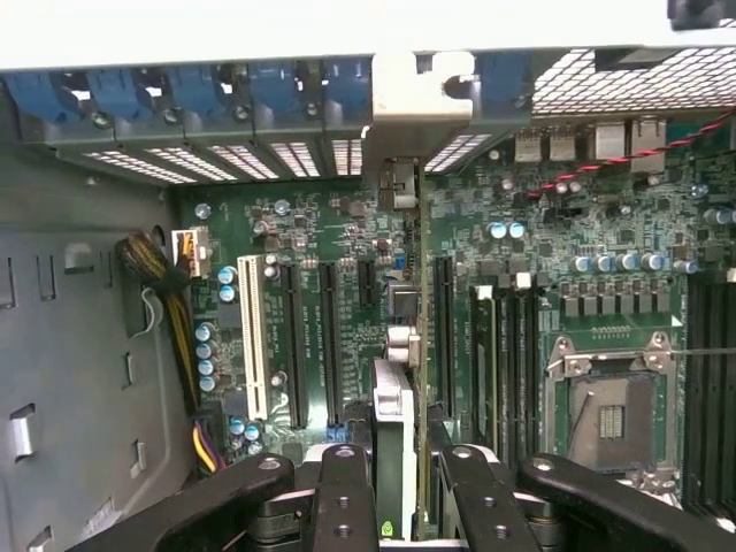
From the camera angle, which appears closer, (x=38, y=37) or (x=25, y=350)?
(x=38, y=37)

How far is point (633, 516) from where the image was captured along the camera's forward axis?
0.266 ft

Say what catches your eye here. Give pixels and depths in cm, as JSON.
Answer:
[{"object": "green motherboard", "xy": [575, 230], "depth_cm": 24.7}, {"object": "gpu", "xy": [395, 427], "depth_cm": 12.6}]

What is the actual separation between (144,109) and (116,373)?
108 millimetres

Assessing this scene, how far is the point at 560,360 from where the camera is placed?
0.827ft

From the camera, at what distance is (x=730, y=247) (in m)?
0.249

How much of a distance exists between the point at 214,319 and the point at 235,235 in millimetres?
47

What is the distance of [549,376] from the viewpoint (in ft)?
0.813

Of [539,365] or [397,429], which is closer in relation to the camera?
[397,429]

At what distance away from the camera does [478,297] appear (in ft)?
0.754

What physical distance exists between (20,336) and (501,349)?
0.698 ft

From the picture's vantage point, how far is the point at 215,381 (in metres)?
0.244

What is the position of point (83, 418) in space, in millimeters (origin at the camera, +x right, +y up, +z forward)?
(-98, -47, 155)

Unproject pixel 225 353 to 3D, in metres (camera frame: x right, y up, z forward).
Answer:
(-0.076, -0.039, 0.245)

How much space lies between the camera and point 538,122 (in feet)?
0.693

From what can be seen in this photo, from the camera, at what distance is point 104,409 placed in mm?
168

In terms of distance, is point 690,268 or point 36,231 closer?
point 36,231

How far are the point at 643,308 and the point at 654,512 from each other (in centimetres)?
19.3
